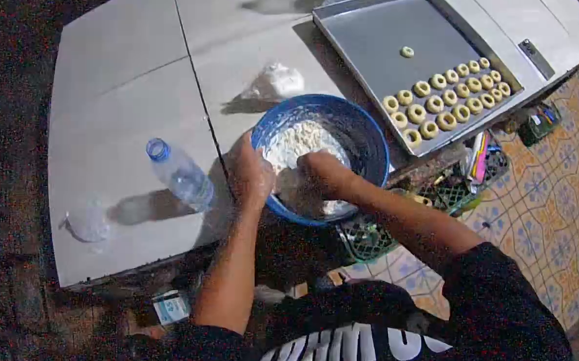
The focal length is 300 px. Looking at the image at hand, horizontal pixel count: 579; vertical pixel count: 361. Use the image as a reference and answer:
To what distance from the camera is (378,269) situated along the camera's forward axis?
1357 mm

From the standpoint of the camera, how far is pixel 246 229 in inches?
18.15

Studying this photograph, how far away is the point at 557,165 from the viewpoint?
1.519 m

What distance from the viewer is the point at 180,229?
578 mm

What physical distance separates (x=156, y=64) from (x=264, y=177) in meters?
0.470

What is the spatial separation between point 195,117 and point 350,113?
0.354 m

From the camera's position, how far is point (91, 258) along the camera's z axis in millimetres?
550

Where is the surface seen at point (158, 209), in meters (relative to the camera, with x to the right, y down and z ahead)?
(-0.272, 0.067, 0.584)

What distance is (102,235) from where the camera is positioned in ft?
1.871

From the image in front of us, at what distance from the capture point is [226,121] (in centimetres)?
66.5

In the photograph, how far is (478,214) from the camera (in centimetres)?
145.0

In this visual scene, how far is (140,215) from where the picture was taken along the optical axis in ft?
1.899

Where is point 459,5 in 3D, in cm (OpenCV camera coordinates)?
(57.7, -56.7, 75.5)

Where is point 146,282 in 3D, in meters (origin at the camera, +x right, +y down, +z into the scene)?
(-0.259, 0.195, 0.485)
